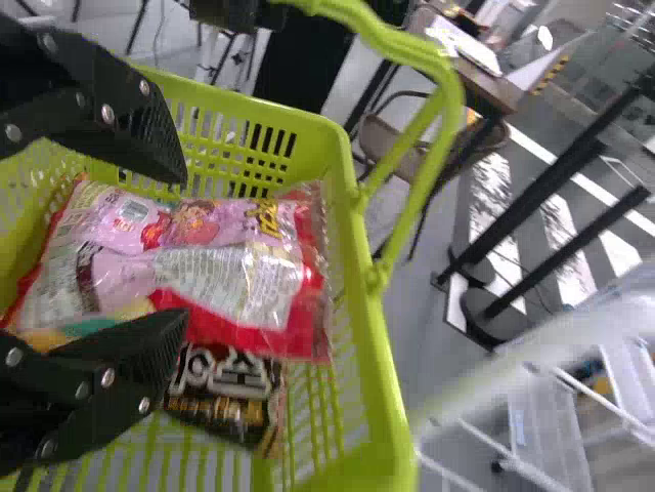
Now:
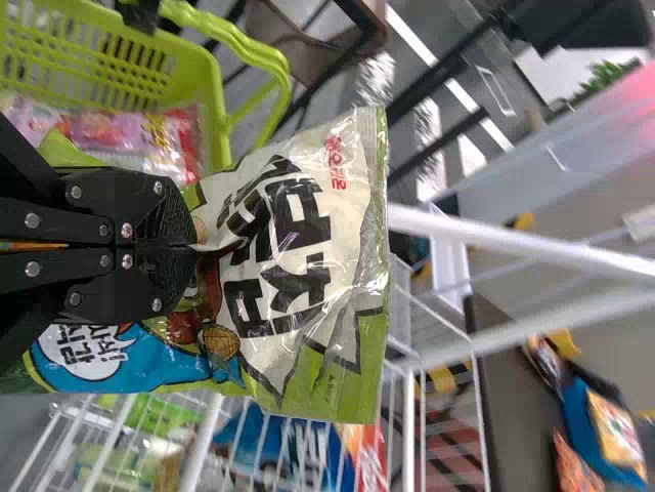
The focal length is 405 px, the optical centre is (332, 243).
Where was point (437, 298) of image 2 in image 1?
[632, 436]
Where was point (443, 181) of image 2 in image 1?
[591, 282]
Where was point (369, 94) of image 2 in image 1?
[487, 195]
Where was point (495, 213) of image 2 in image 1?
out of view
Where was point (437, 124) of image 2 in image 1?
[568, 219]
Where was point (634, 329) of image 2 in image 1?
out of view
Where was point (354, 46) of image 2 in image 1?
[479, 137]
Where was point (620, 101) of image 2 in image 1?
out of view
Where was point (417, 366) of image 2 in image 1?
out of view
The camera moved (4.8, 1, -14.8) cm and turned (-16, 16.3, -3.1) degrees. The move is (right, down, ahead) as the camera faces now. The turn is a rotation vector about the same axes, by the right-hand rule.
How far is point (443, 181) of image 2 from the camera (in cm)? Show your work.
Match in image 1: (591, 282)
Lens distortion: small
Without the rotation = (591, 282) rotated by (16, -16.3, 3.1) degrees = (452, 179)
Parallax in x = 452 − 443 = 9 px, too small to triangulate
Estimated depth ≈ 343.7 cm
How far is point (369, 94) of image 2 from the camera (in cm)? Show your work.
Match in image 1: (487, 195)
Lens distortion: small
Without the rotation = (487, 195) rotated by (16, -16.3, 3.1) degrees = (376, 86)
Parallax in y = 86 − 94 = -8 px, too small to triangulate
Estimated depth ≈ 320.7 cm
